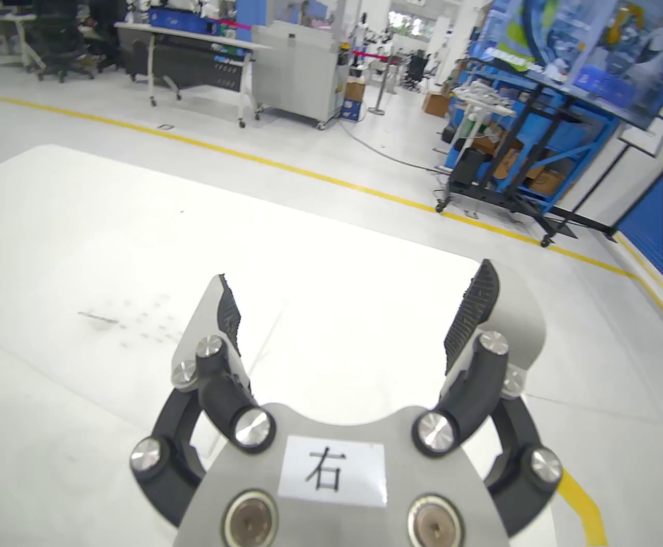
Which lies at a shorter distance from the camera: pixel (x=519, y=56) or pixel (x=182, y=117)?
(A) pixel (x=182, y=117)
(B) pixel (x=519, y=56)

(B)

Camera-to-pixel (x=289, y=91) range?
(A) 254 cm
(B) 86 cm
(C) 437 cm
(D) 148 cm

(A)

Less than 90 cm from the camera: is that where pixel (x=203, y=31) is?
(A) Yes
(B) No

(B)

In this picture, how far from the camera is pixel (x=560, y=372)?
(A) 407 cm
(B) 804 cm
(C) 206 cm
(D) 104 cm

(D)

